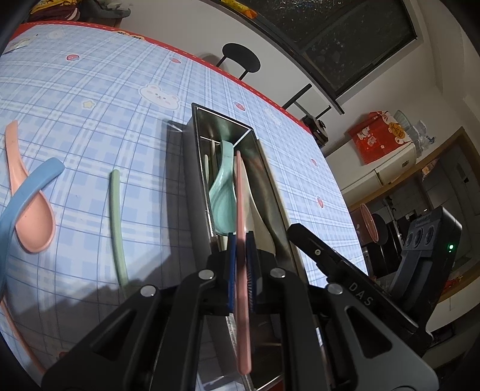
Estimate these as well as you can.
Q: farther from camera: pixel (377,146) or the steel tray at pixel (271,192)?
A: Pixel (377,146)
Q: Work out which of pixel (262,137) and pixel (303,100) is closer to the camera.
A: Pixel (262,137)
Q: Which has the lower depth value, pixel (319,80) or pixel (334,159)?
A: Pixel (319,80)
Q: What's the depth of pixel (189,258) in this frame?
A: ~0.15 metres
